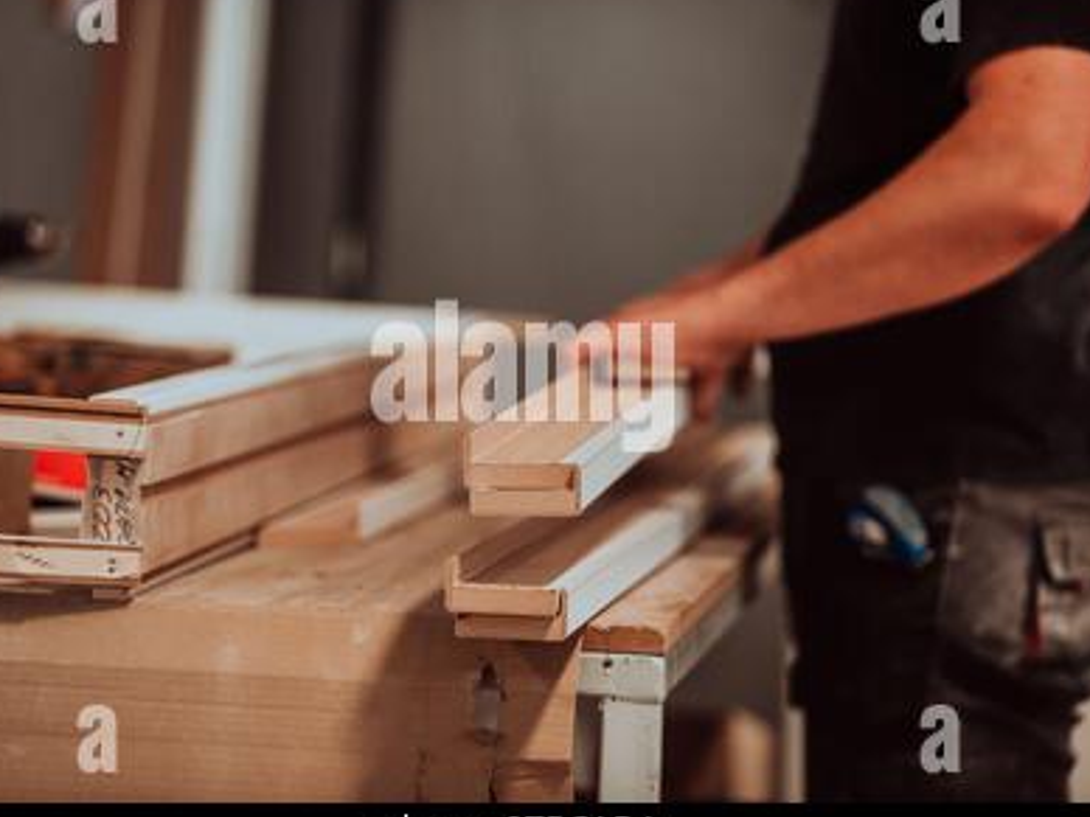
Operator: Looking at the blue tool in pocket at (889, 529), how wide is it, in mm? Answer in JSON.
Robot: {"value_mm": 60}
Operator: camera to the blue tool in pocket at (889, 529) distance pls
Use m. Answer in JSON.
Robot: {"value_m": 1.894}
